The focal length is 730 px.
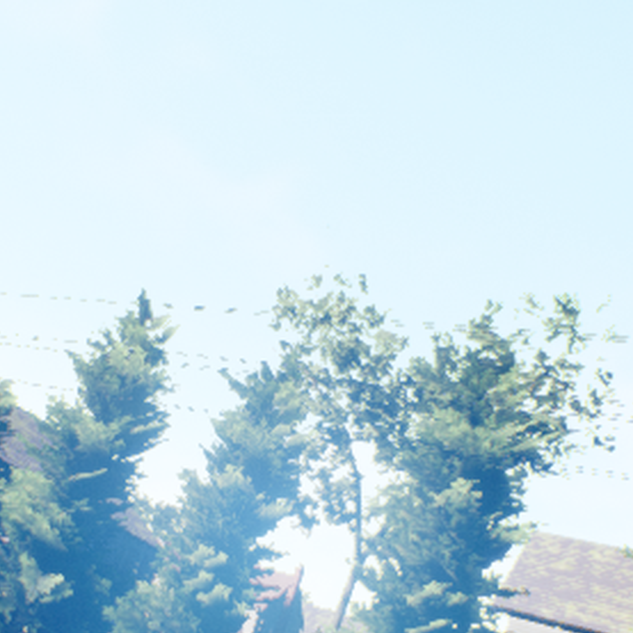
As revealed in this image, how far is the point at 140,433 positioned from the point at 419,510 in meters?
9.07

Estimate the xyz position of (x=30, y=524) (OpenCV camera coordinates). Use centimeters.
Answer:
(-801, 589, 1909)

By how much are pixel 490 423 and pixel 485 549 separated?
2.78 m

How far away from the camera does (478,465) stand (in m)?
16.6

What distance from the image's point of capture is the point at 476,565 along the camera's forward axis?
1625 centimetres

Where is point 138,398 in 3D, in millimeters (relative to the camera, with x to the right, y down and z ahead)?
(-5481, 2655, 21835)

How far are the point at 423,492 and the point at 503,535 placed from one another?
197 centimetres

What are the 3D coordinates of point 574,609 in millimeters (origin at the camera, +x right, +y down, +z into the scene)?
(8589, 9944, 24108)

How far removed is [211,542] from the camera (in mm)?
17709

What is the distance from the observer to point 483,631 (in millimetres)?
15342

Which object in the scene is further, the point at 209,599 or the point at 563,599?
the point at 563,599

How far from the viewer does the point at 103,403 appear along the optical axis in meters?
21.7

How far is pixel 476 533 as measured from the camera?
1585 cm

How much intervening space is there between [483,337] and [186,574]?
71.0 ft

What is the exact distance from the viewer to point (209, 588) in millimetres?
17281

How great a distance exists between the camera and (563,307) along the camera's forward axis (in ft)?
112

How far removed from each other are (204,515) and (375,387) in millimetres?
19341

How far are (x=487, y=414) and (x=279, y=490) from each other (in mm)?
5498

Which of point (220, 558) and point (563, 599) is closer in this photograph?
point (220, 558)

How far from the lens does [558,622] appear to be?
23.3 m
